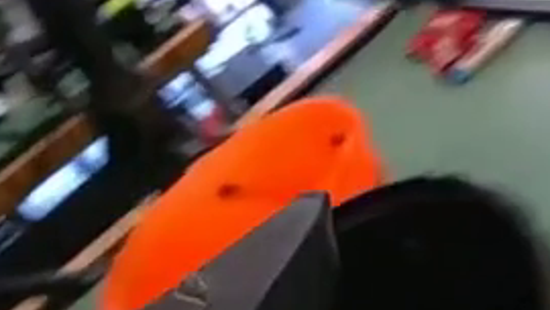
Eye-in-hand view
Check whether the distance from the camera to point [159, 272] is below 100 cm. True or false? True.
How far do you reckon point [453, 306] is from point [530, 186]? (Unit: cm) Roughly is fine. 20 cm.
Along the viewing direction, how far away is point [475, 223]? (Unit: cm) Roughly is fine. 24 cm.
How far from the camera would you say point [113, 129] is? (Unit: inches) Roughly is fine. 28 in.
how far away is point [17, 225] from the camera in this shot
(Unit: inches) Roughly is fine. 74 in.
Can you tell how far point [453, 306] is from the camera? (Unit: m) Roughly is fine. 0.26 m.
